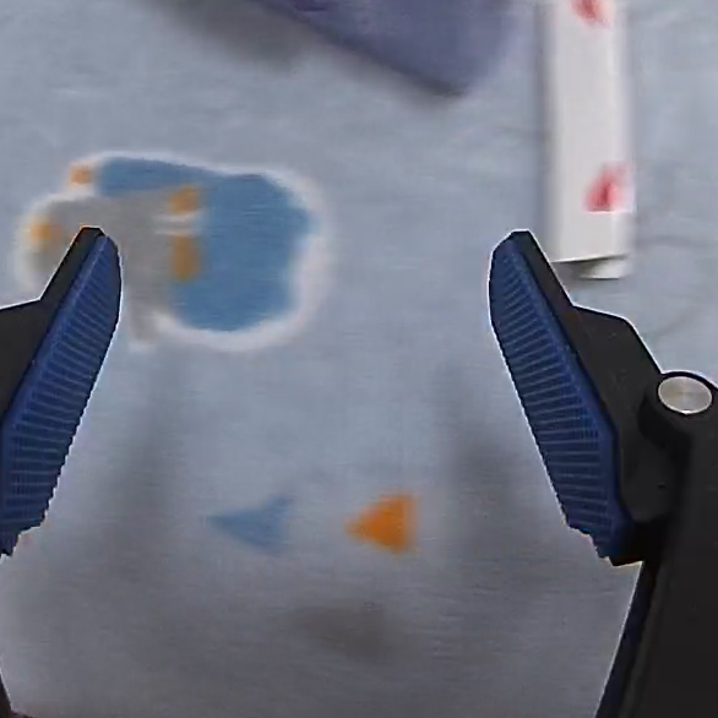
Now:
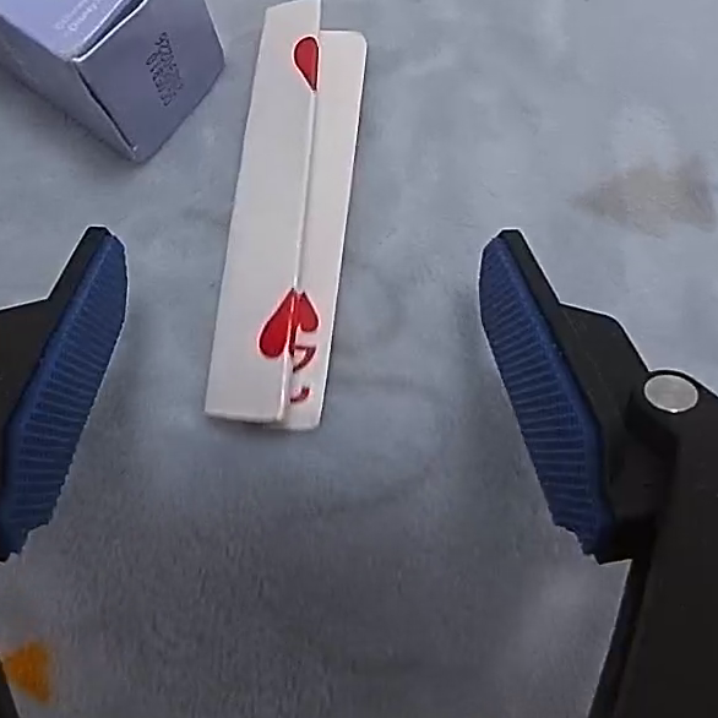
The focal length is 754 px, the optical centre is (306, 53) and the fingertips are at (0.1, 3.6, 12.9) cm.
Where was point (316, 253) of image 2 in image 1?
[614, 145]
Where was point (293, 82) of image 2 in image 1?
[581, 27]
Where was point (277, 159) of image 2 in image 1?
[580, 80]
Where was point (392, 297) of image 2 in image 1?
[662, 179]
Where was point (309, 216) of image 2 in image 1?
[606, 119]
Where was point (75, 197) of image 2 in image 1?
[404, 125]
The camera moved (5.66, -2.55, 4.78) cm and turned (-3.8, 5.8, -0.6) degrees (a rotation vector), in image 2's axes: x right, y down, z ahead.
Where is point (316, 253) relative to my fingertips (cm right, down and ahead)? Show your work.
Same point in image 1: (614, 145)
Lens distortion: too large to triangulate
Depth by eye ~ 13.6 cm
Right of the camera = (x - centre x) * depth / focal length = (316 - 306) * 13.6 / 754 = 0.2 cm
Down from the camera = (y - centre y) * depth / focal length = (253 - 53) * 13.6 / 754 = 3.6 cm
Offset = (right, down, depth) - fingertips = (0.2, 3.6, 13.6) - (0.1, 3.6, 12.9) = (0.1, 0.0, 0.7) cm
Between the fingers? maybe
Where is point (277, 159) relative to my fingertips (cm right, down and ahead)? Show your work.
Same point in image 1: (580, 80)
Lens distortion: too large to triangulate
Depth by eye ~ 14.3 cm
Right of the camera = (x - centre x) * depth / focal length = (277 - 306) * 14.3 / 754 = -0.6 cm
Down from the camera = (y - centre y) * depth / focal length = (159 - 53) * 14.3 / 754 = 2.0 cm
Offset = (right, down, depth) - fingertips = (-0.6, 2.0, 14.3) - (0.1, 3.6, 12.9) = (-0.7, -1.6, 1.4) cm
Between the fingers? no
